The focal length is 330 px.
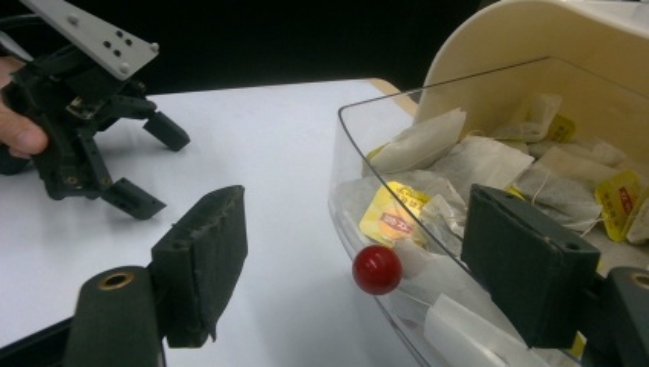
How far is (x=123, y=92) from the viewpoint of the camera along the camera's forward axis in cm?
29.6

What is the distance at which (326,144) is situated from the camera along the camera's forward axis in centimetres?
39.1

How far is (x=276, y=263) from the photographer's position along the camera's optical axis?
0.859ft

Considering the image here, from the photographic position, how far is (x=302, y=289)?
0.815 ft

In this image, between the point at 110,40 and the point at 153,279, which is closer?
the point at 153,279

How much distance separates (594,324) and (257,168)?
0.999ft

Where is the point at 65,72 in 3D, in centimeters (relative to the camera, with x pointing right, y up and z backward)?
(-17.4, 7.6, -22.2)

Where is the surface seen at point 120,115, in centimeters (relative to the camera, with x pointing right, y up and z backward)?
(-17.9, 6.1, -29.0)

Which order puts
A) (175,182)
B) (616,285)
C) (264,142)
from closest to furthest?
(616,285) → (175,182) → (264,142)

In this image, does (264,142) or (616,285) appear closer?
(616,285)

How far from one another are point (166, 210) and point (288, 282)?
0.12 m

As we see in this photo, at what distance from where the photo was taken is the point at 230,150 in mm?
355

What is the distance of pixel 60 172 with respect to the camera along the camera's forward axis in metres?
0.22

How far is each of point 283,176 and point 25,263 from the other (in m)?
0.21

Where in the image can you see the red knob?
(375, 269)

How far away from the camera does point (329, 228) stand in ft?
0.97

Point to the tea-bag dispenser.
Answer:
(489, 153)

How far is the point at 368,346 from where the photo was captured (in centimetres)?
22.6

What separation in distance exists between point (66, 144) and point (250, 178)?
0.486 feet
